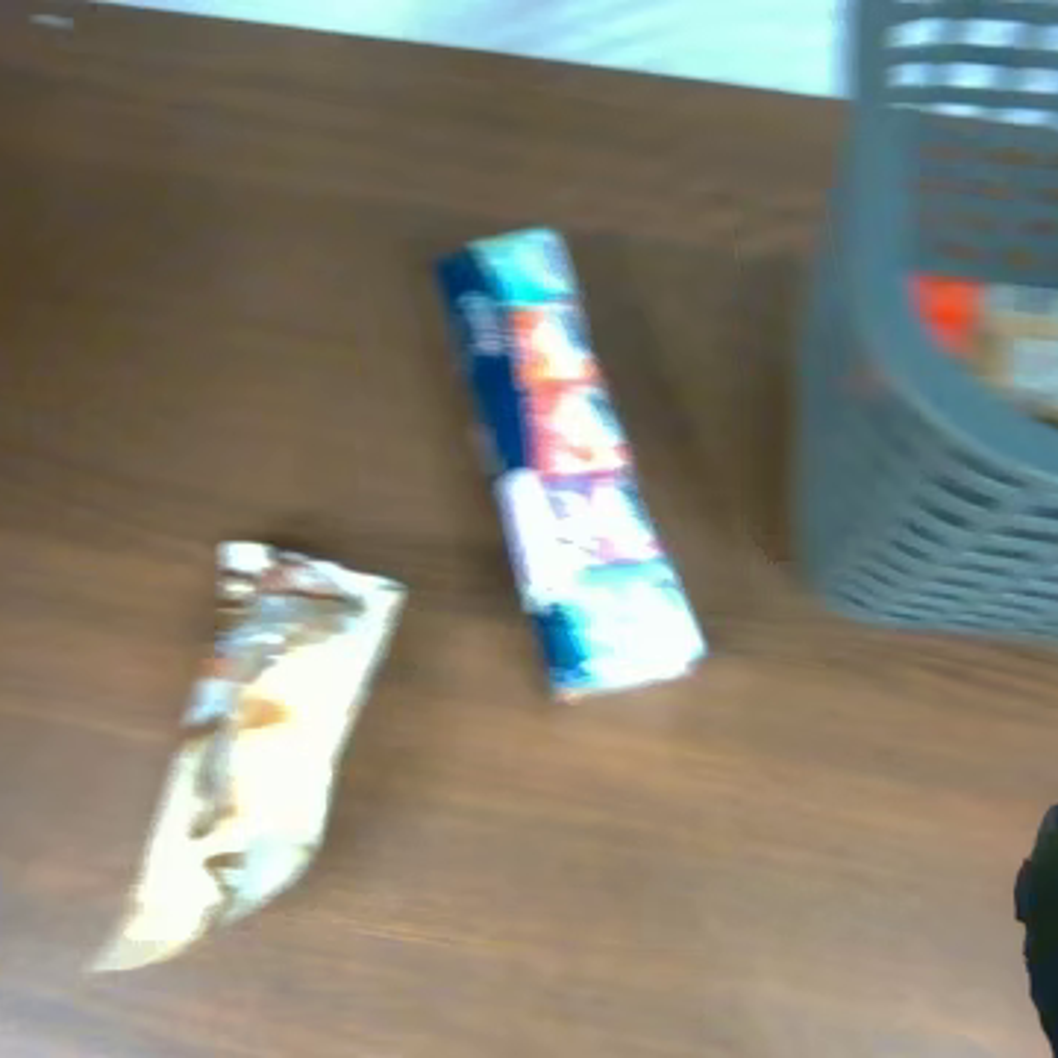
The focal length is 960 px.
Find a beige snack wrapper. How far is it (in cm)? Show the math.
Location: (304, 612)
Endpoints: (200, 937), (316, 560)
Size in the image = √((316 - 200)² + (937 - 560)²) = 394 px
Physical size ≈ 18.3 cm
Depth = focal length × physical size / size in the image = 960 × 18.3 / 394 = 44.6 cm
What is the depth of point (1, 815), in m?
0.486
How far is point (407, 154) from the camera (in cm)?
65.8
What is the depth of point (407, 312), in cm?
60.7
